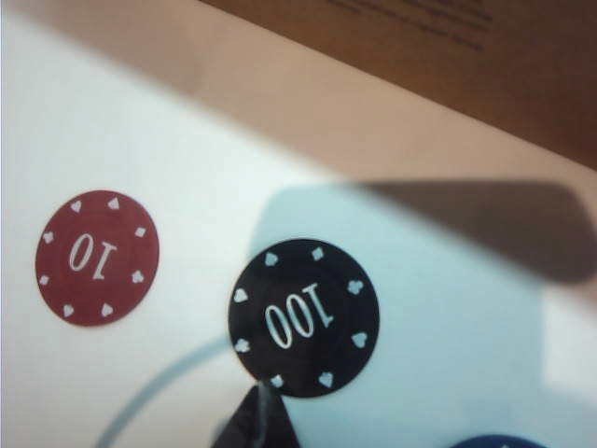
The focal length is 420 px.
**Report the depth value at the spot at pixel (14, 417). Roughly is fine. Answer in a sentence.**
The distance between the lens and the spot at pixel (14, 417) is 120mm.

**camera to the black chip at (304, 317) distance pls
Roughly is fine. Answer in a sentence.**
Looking through the camera, the black chip at (304, 317) is about 106mm away.

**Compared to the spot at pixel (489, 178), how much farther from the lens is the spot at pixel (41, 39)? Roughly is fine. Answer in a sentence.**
The depth of the spot at pixel (41, 39) exceeds that of the spot at pixel (489, 178) by 38mm.

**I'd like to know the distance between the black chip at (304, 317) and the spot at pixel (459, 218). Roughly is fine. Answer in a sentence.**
Measured point to point, the black chip at (304, 317) and the spot at pixel (459, 218) are 45mm apart.

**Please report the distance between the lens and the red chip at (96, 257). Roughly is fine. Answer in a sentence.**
The red chip at (96, 257) has a depth from the camera of 122mm.

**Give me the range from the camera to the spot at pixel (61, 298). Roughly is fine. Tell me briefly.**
The spot at pixel (61, 298) sits 122mm from the camera.

